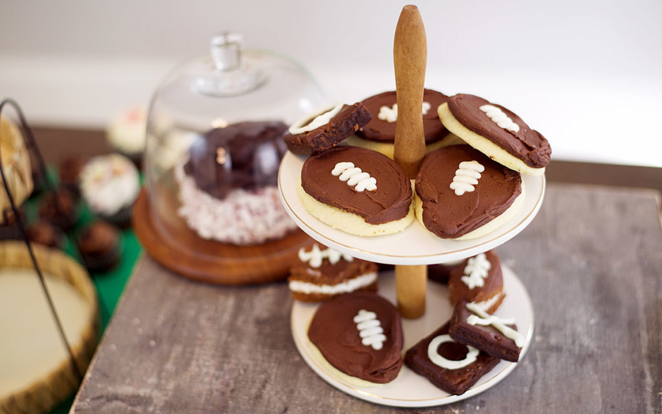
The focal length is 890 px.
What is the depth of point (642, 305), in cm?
90.8
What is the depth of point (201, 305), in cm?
94.3
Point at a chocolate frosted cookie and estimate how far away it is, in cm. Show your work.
Pixel: (496, 133)
Edge pixels: (443, 104), (548, 162)
Apparent size = sqrt((548 - 443)**2 + (162 - 104)**2) = 120 px
Actual size ~ 10.0 cm
Distance = focal length * actual size / apparent size = 890 * 10.0 / 120 = 74.2 cm
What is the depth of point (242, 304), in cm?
94.3
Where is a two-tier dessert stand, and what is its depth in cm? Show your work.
Pixel: (410, 248)
Edge pixels: (404, 9), (420, 403)
Apparent size = sqrt((420 - 404)**2 + (403 - 9)**2) = 394 px
Actual size ~ 34.2 cm
Distance = focal length * actual size / apparent size = 890 * 34.2 / 394 = 77.3 cm
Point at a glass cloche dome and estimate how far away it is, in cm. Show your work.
Pixel: (224, 144)
Edge pixels: (192, 248), (252, 51)
Apparent size = sqrt((252 - 192)**2 + (248 - 51)**2) = 206 px
Actual size ~ 22.9 cm
Distance = focal length * actual size / apparent size = 890 * 22.9 / 206 = 98.9 cm
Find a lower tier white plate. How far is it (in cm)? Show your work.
Pixel: (414, 333)
Edge pixels: (306, 363), (533, 323)
Apparent size = sqrt((533 - 306)**2 + (363 - 323)**2) = 230 px
Actual size ~ 22.3 cm
Distance = focal length * actual size / apparent size = 890 * 22.3 / 230 = 86.3 cm
